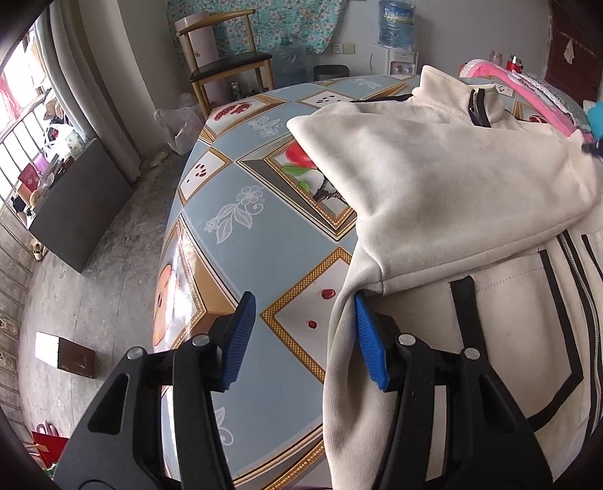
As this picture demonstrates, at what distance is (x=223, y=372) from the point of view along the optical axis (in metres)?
0.07

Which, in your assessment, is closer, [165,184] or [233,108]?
[233,108]

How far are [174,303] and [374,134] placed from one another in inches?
8.81

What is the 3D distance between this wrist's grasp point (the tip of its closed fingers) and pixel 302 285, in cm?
1.2

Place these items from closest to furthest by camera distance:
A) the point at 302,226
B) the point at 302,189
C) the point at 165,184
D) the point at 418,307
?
1. the point at 418,307
2. the point at 302,226
3. the point at 302,189
4. the point at 165,184

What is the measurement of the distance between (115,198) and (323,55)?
1651 millimetres

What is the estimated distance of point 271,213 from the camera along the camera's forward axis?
17.5 cm

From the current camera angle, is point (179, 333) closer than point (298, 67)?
Yes

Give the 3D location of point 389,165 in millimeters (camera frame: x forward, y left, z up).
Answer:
(168, -68, 59)

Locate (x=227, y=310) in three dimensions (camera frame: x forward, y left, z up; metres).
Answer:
(0.135, 0.047, -0.044)

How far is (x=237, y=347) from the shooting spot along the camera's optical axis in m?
0.09

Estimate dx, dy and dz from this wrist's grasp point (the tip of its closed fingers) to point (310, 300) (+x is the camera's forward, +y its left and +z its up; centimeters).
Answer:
(0.4, -0.5, -0.1)

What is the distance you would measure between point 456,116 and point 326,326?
31.4cm

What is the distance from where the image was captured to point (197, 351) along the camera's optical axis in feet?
0.23

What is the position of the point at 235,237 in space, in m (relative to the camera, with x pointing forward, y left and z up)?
(0.166, 0.050, 0.002)

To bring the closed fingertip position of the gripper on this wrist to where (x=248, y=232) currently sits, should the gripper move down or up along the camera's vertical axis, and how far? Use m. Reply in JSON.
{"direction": "up", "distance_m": 0.040}

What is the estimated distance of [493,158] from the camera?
17.8 centimetres

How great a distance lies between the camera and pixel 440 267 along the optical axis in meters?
0.12

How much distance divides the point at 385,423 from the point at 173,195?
3.639ft

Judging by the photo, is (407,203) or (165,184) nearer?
(407,203)

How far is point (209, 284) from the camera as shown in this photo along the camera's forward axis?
14.8cm

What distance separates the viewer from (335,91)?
0.31 meters

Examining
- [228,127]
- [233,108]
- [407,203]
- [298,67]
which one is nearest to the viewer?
[407,203]

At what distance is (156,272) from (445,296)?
872 mm

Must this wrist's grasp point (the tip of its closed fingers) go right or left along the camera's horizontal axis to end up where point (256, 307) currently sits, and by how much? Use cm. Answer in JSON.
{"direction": "left", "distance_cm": 2.8}

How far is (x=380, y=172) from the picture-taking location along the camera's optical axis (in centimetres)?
16.4

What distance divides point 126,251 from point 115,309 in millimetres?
263
